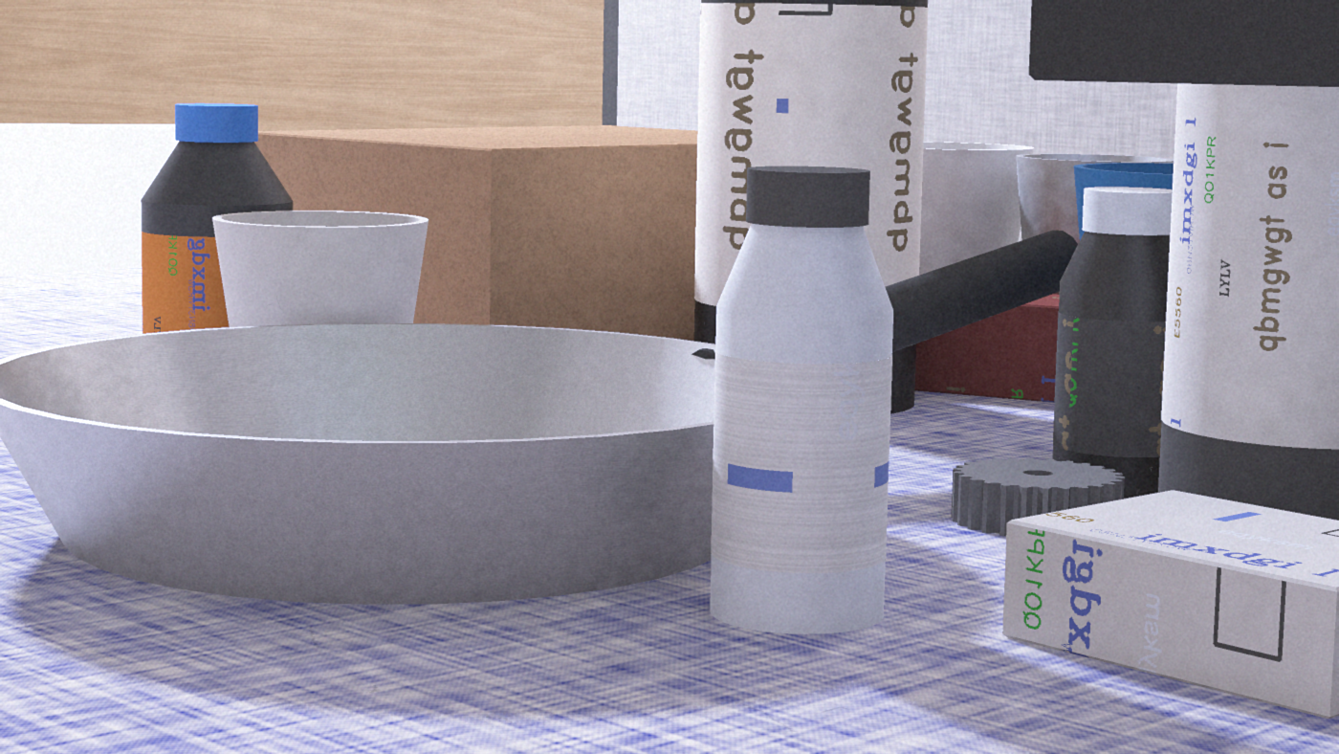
Measure the gear at column 1026, row 490 to the box at column 1185, row 593, straight line.

15.7 cm

what is distance between the bottle at column 1114, row 337 and the pan at column 408, row 491

26.2 cm

Tell me whether the box at column 1185, row 593 is closer to the camera than the gear at column 1026, row 490. (yes/no)

Yes

Report the depth value at the bottle at column 1114, row 337.

74.2 cm

Estimate the distance from the camera to the surface at column 679, row 323.

103.7 cm

The surface at column 446, row 77 or the pan at column 408, row 491: which one is nearer the camera?

The pan at column 408, row 491

If I'm looking through this camera, how far away is the surface at column 638, row 280?

101.6 cm

Is the surface at column 483, row 348 nearer than 140 cm to the camera or not? (yes/no)

Yes

